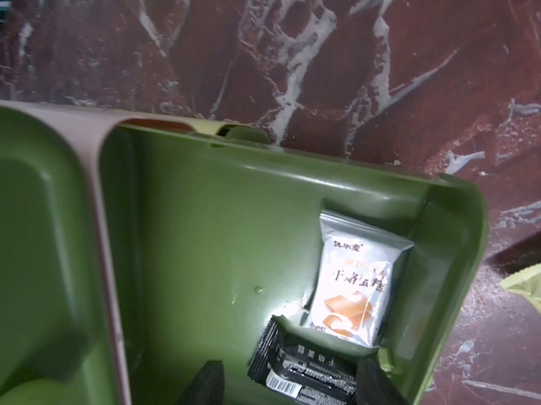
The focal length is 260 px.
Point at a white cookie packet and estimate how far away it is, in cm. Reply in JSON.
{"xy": [362, 250], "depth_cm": 15.1}
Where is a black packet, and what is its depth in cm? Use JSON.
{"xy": [299, 369], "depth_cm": 18.4}
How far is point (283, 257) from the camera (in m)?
0.18
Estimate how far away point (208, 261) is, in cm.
18.9
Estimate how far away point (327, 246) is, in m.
0.16
